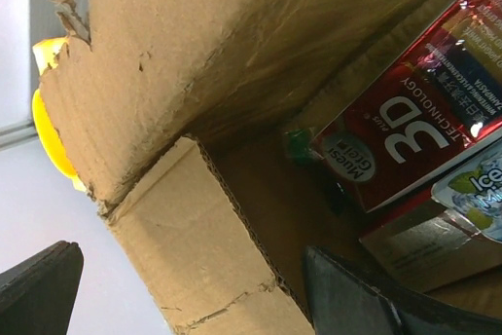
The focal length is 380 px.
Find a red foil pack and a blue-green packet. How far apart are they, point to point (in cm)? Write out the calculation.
Red foil pack: pixel (437, 106), depth ≈ 17.9 cm
Blue-green packet: pixel (476, 189), depth ≈ 18.2 cm
Offset across the image ≈ 4.4 cm
Depth offset = 18.2 - 17.9 = 0.3 cm
Straight-line distance = √(offset across the image² + depth offset²) = √(4.4² + 0.3²) = 4.4 cm
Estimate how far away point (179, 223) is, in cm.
16.2
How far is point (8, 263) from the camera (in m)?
0.58
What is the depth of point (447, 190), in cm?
19.1
